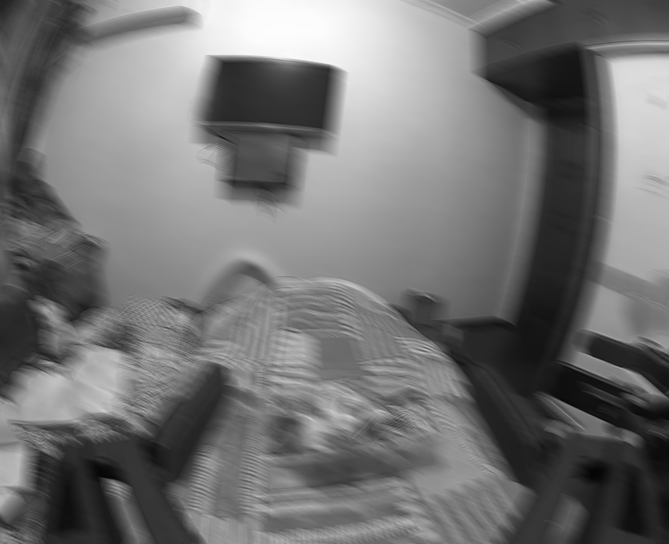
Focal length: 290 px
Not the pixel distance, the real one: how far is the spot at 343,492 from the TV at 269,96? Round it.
1.7 m.
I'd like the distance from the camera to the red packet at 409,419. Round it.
0.4 m.
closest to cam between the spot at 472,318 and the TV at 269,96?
The TV at 269,96.
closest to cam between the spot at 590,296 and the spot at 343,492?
The spot at 343,492.
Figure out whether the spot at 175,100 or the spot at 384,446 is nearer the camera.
The spot at 384,446.
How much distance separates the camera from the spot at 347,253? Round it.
1.8 m.
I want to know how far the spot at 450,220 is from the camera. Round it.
1.9 m.
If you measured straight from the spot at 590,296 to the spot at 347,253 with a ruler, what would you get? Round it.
1.4 m.
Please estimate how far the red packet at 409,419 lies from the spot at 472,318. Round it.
2.1 m.
